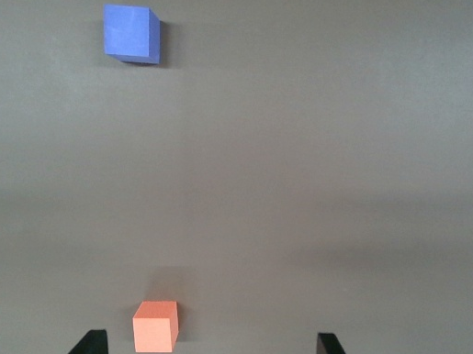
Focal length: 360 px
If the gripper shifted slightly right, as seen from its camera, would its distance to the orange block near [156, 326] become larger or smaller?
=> larger
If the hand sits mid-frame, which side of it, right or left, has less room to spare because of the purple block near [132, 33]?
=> left
